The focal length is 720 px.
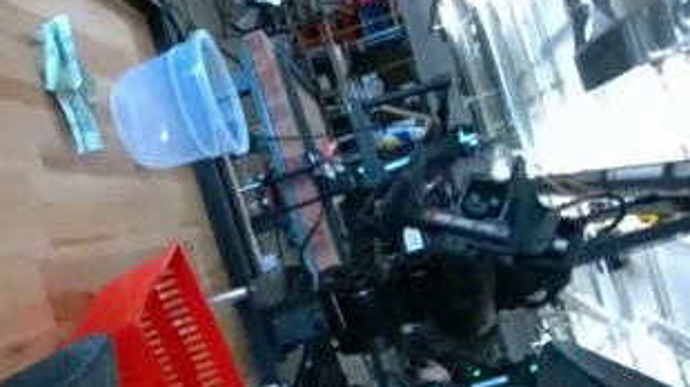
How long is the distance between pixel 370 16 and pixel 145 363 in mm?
4034

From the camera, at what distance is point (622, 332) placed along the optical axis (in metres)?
4.18

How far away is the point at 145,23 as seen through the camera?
752mm

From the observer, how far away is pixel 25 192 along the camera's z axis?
0.40 meters

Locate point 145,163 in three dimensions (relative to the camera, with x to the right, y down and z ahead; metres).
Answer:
(-0.168, -0.025, 0.597)

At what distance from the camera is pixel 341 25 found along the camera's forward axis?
13.983ft

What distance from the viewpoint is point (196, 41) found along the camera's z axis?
570mm

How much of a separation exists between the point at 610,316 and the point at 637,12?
5.458 feet

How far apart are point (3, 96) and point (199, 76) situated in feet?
0.57

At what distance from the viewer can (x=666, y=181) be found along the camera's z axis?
325.0 cm

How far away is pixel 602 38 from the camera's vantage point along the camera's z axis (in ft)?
12.59

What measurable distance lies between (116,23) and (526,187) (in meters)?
0.39

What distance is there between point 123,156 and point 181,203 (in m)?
0.12

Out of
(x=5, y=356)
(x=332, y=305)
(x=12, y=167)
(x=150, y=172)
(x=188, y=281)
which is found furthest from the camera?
(x=332, y=305)

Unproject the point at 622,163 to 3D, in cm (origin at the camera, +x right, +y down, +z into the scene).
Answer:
(139.4, -14.3, 384.3)

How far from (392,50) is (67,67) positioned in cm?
383.7

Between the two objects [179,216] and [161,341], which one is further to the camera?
[179,216]

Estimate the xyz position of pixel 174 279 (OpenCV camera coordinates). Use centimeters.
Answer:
(-11.1, 5.5, 45.5)

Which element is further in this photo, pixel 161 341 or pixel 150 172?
pixel 150 172

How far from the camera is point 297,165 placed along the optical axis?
1.94m

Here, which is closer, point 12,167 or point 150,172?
point 12,167

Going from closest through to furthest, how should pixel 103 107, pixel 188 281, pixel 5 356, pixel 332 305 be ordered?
pixel 5 356 < pixel 188 281 < pixel 103 107 < pixel 332 305

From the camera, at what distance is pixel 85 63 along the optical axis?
550 mm
